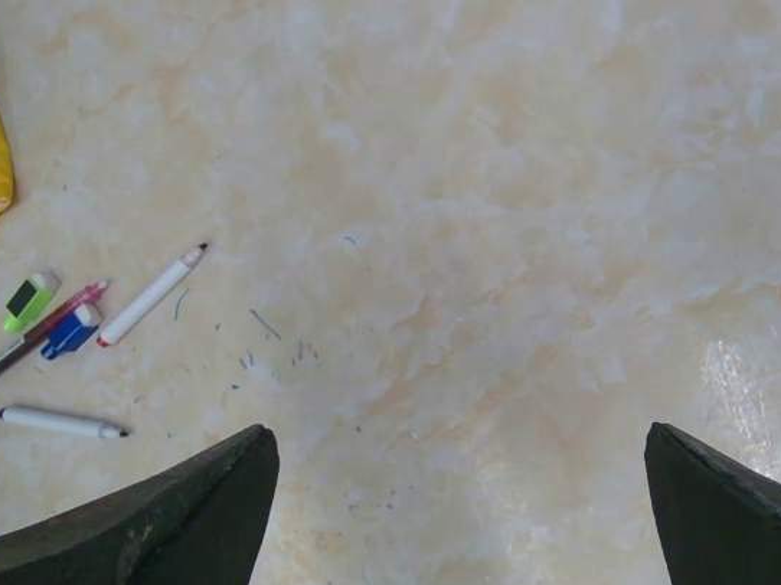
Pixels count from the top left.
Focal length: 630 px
How far does the arm still need to advance before the fingertips are even with the white-barrelled pen seen at [16, 414]? -> around 127 millimeters
What advance is still needed to bring the fingertips level with the slim white pen seen at [143, 303]? -> around 165 millimeters
Tell me the sideways offset of the white-barrelled pen seen at [16, 414] relative to the end effector. -> left by 269 millimeters
Does reaching the slim white pen seen at [143, 303] mean moving the hand left or right? -> left
